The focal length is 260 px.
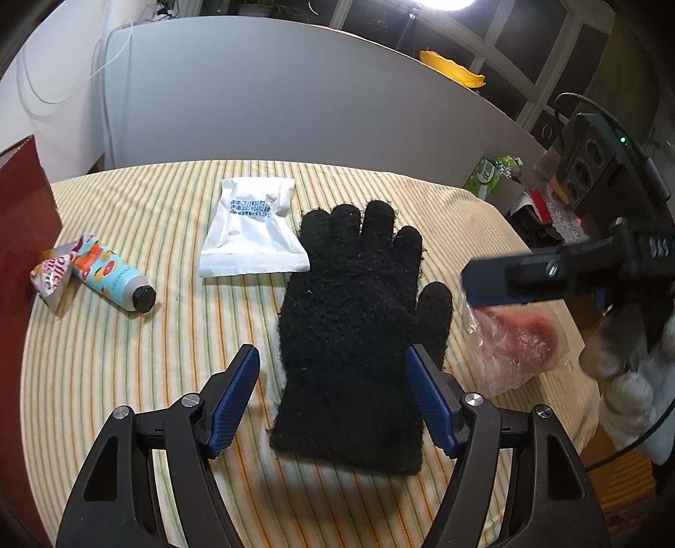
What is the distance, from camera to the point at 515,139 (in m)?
0.663

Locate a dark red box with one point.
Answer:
[21, 224]

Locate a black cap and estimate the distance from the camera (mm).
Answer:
(144, 299), 121 mm

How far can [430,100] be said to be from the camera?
0.530 m

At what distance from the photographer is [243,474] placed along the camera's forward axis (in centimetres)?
9.4

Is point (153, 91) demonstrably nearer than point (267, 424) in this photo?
No

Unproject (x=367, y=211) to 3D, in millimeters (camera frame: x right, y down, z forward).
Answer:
(29, -58, 214)

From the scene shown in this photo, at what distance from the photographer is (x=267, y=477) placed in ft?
0.317

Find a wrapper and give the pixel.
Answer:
(51,274)

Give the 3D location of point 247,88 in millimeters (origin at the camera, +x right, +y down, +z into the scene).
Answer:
(-181, -407, 422)

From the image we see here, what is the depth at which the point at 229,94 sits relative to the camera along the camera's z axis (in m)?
0.420

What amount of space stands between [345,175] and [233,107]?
1.251 feet

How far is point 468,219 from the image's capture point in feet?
1.063

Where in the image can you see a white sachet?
[253,230]

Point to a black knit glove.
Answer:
[355,333]

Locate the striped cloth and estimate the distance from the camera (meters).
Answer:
[139,346], 0.115 meters

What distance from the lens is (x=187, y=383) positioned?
0.114 meters

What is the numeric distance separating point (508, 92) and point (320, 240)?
2029 mm

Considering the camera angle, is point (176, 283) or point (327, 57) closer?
point (176, 283)

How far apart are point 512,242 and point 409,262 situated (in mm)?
273

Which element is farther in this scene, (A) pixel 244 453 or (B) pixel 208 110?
(B) pixel 208 110

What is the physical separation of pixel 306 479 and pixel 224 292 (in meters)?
0.119

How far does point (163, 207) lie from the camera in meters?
0.181
